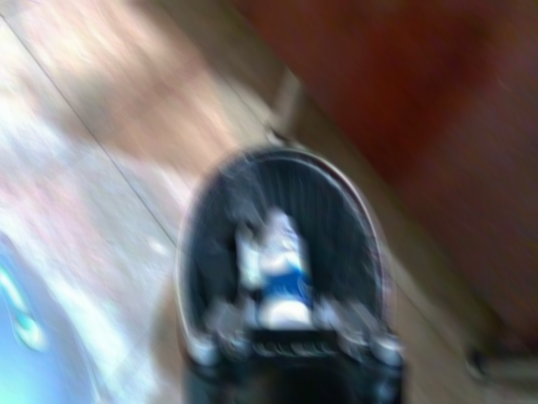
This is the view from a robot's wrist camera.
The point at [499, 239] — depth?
36.6 cm
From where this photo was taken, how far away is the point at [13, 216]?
46.2 cm
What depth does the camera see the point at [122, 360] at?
43.8 cm
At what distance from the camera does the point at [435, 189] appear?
39.4 cm
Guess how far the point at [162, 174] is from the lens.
55.8 cm
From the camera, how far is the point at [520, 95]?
28.6 cm
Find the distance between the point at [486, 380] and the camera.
56.6 cm
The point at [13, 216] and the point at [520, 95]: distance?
73.0 cm
